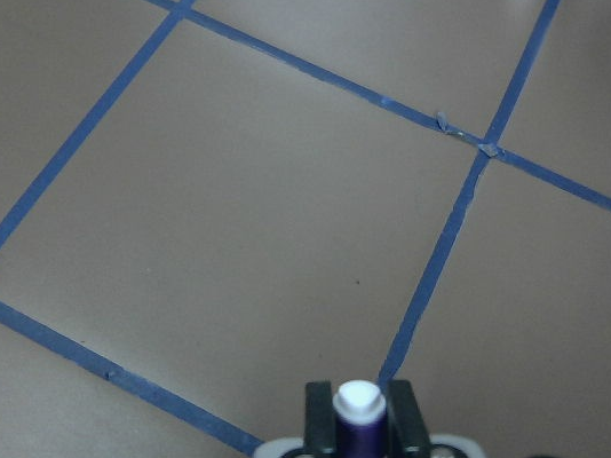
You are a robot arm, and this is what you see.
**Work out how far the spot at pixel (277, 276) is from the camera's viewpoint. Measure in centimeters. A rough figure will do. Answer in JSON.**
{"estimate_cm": 33}

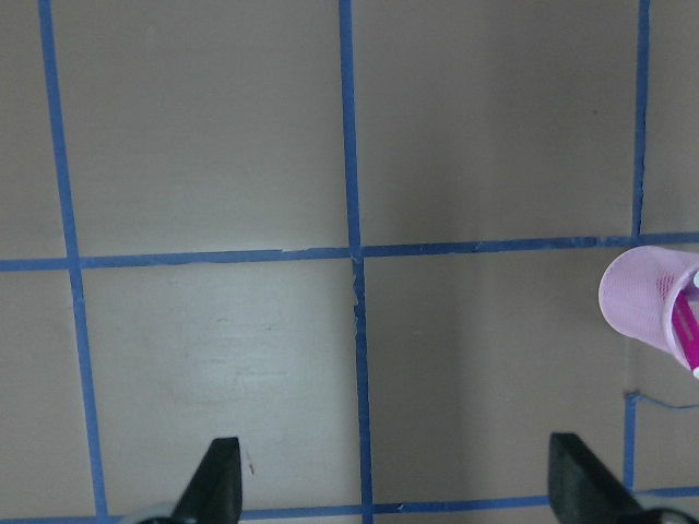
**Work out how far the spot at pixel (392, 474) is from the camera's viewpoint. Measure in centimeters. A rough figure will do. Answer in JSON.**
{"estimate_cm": 50}

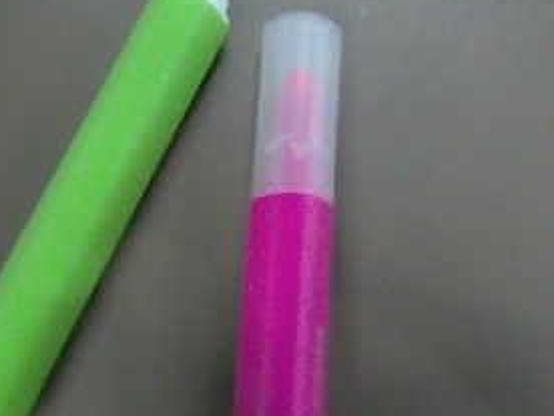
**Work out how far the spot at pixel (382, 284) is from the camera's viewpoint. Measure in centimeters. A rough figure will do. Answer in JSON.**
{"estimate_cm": 18}

